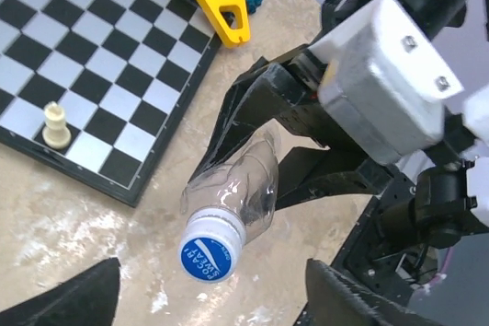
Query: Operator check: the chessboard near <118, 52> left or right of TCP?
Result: Left
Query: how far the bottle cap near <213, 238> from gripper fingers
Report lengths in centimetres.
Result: 1.9 centimeters
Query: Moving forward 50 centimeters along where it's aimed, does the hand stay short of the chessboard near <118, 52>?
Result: No
